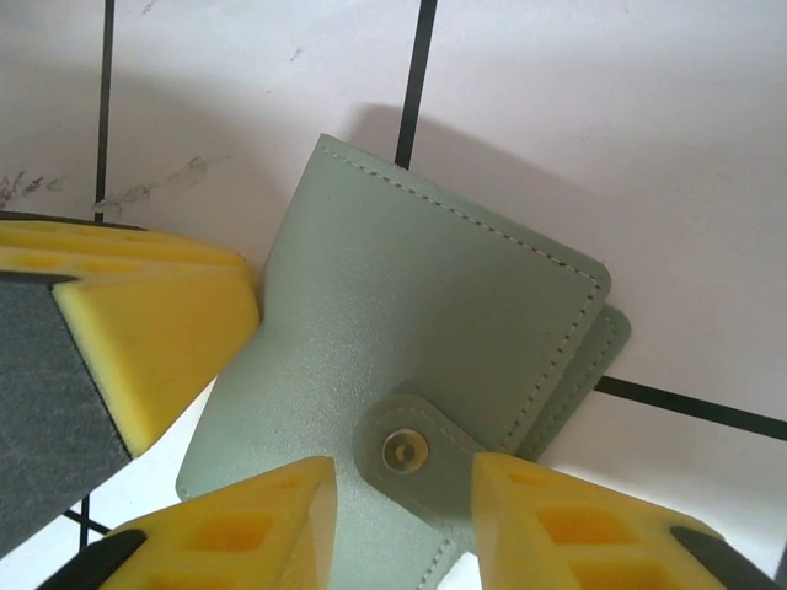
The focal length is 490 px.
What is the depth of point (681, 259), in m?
0.100
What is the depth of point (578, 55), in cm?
10.2
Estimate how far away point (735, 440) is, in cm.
10.1
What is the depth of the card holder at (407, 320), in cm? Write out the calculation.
Actual span ≈ 7.1 cm
Edges: (259, 329), (537, 458)
Apparent span = sqrt((537 - 259)^2 + (458 - 329)^2) = 306 px
Distance = focal length * actual span / apparent span = 490 * 7.1 / 306 = 11.4 cm
